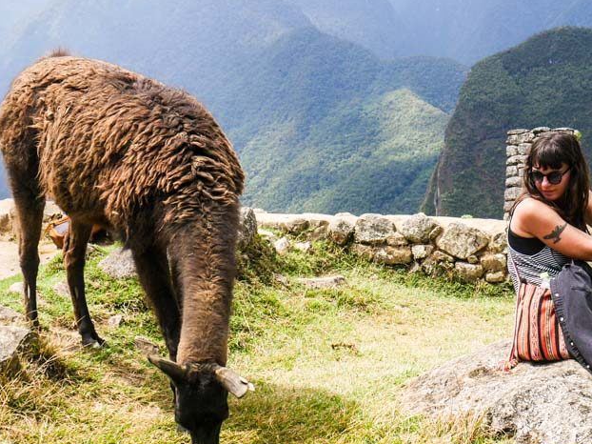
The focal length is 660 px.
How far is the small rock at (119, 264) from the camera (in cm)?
604.7
